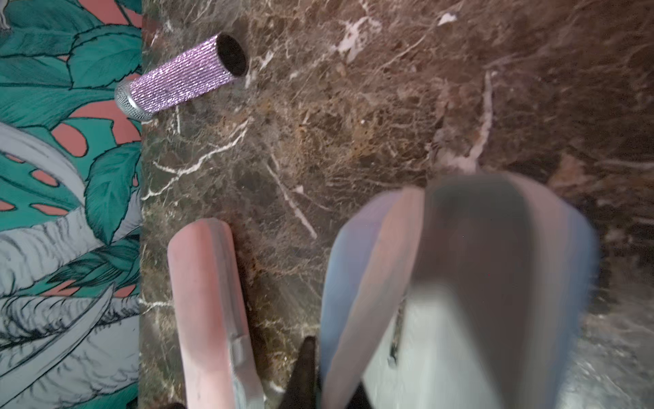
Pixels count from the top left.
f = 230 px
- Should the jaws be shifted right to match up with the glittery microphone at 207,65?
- No
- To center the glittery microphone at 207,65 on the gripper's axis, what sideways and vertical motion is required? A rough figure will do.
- 11 cm left; 11 cm up
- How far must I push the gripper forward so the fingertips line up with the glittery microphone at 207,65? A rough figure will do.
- ~19 cm
